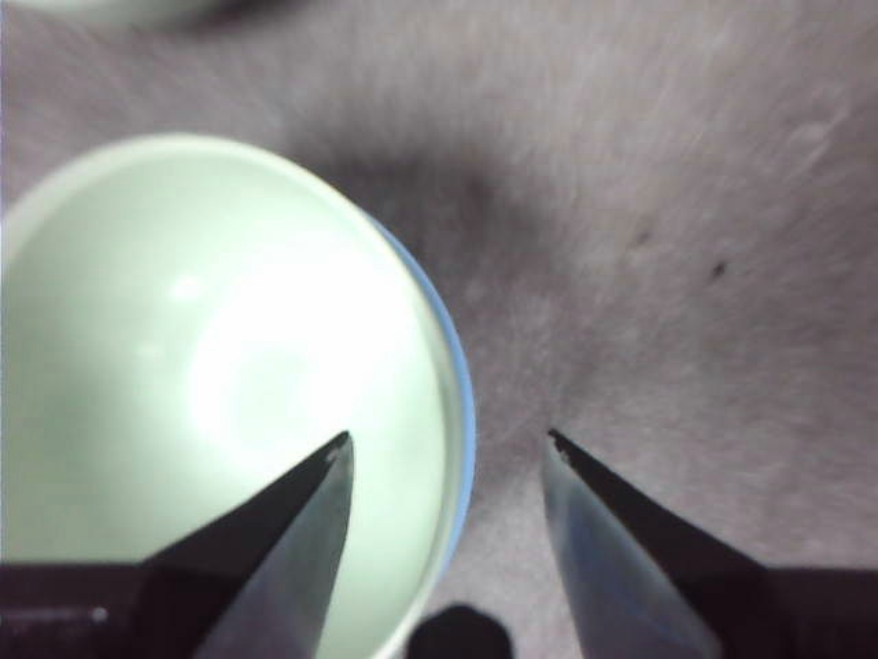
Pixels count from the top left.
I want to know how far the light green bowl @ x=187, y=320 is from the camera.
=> The light green bowl @ x=187, y=320 sits about 198 millimeters away.
